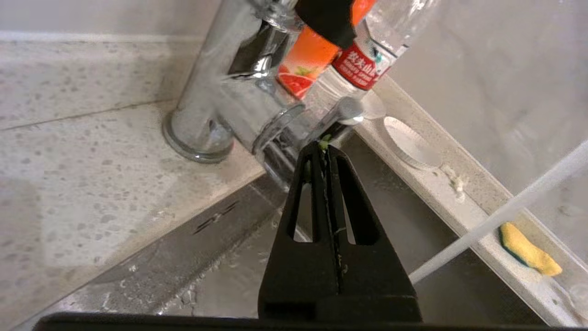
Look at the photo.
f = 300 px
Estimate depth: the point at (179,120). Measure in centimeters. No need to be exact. 19 centimeters
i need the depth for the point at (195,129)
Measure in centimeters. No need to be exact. 19 centimeters
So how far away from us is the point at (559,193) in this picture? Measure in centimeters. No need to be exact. 41 centimeters
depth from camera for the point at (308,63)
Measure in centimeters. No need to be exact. 23 centimeters
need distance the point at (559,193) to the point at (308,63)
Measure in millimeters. 427 millimeters
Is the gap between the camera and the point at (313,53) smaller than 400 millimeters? yes
